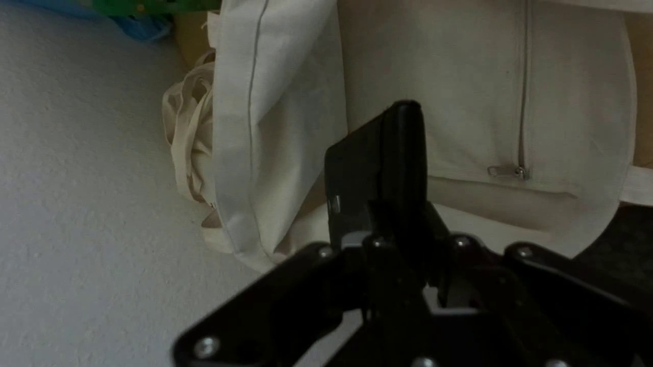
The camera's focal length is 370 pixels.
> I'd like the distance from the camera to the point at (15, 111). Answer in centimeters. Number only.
47.7
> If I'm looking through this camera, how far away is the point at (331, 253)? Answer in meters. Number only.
0.119
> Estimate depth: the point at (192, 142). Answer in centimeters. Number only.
45.5
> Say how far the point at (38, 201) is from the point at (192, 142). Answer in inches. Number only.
8.1
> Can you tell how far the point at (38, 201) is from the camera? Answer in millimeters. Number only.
462
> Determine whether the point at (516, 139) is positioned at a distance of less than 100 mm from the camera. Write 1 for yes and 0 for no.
0
